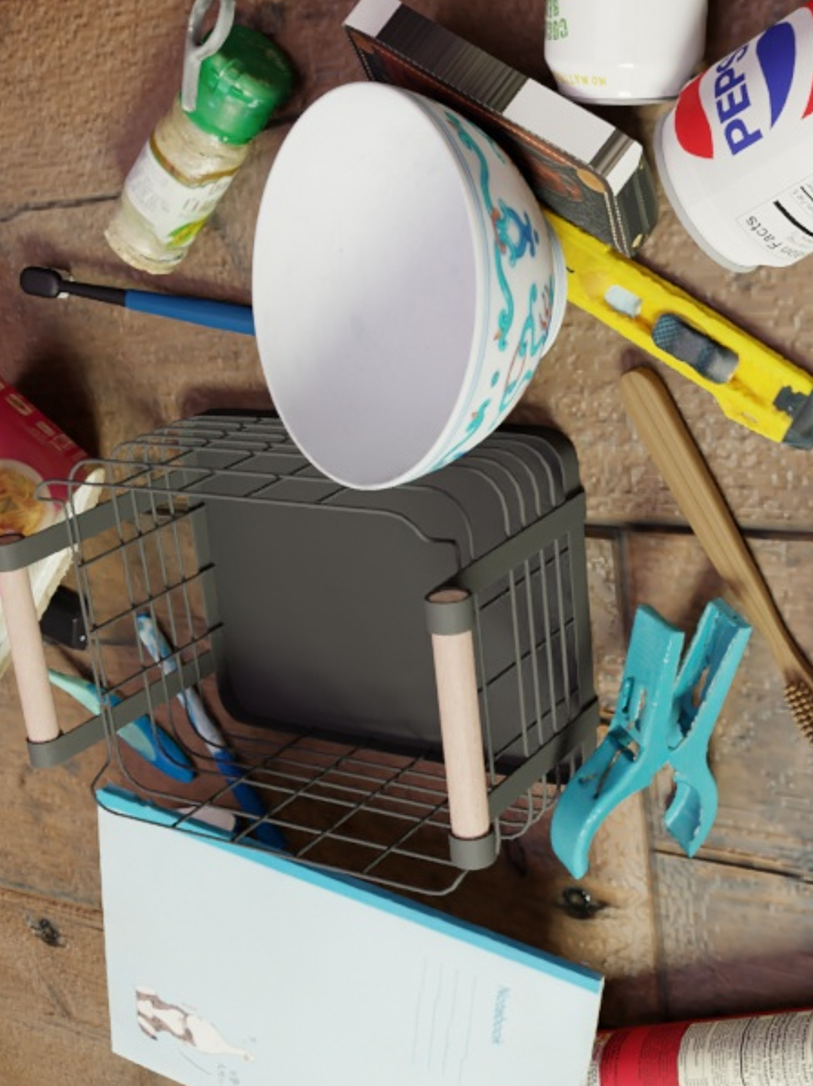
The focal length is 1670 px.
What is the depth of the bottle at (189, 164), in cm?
71.1
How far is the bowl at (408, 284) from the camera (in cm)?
62.1
